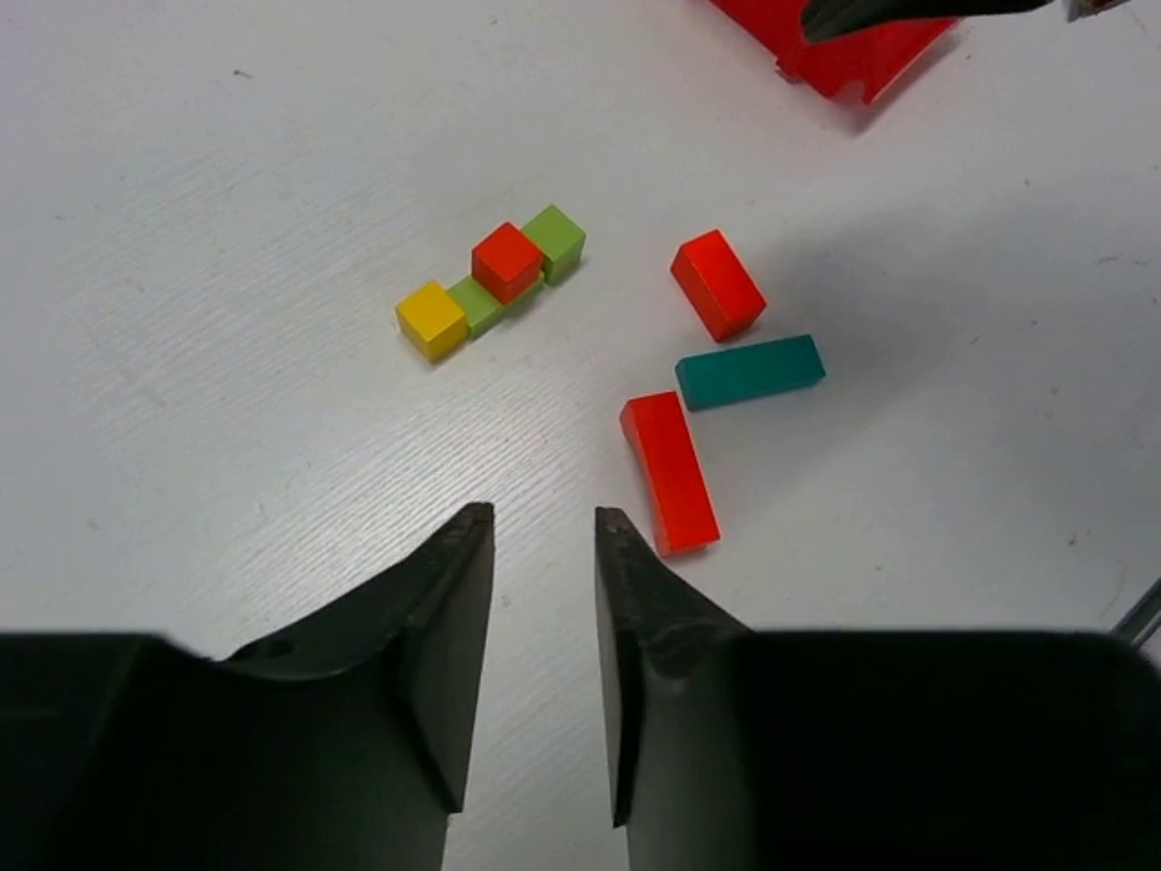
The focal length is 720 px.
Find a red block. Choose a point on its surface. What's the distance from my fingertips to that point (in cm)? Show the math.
Where the fingertips would meet: at (541, 522), depth ~ 14.9 cm
Red block: at (655, 427), depth ~ 34.1 cm
Forward = object depth - fingertip depth = 34.1 - 14.9 = 19.2 cm
Right of the fingertips ~ 4.8 cm
Down from the fingertips ~ -2.4 cm
Distance = sqrt(forward**2 + right**2 + down**2) = sqrt(19.2**2 + 4.8**2 + (-2.4)**2) = 19.9 cm
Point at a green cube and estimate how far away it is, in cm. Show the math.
Pixel: (554, 234)
Edges: (529, 221), (574, 266)
Span in the image = sqrt((574 - 529)**2 + (266 - 221)**2) = 64 px
Real span ~ 3.3 cm
Depth = focal length * real span / span in the image = 720 * 3.3 / 64 = 37.1 cm
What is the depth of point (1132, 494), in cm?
38.9
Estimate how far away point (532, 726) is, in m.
0.319
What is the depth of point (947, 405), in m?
0.391
